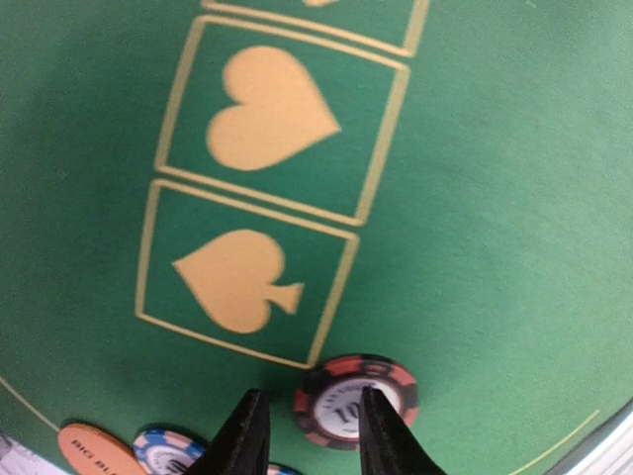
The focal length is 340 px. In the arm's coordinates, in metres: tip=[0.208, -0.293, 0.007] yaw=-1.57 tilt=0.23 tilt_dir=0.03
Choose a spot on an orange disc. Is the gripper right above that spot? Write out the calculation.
Orange disc: pixel (93, 452)
Spot straight below the gripper: (314, 402)
Gap right in the picture ≈ -0.097 m
Gap up in the picture ≈ -0.044 m
Picture right, in the arm's axes = (cos(yaw), sin(yaw)) = (cos(-1.57), sin(-1.57)) = (0.001, -1.000)
Picture up, in the arm's axes = (-sin(yaw), cos(yaw)) = (1.000, 0.001)
Move = gap right · picture right + gap up · picture up = -0.097 · (0.001, -1.000) + (-0.044) · (1.000, 0.001) = (-0.044, 0.097) m
Goal = tip + move = (0.208, -0.293) + (-0.044, 0.097) = (0.164, -0.196) m
Distance to move = √((-0.044)² + 0.097²) = 0.107 m
Lined up (within 0.02 m)? 0.107 ≥ 0.02, so no
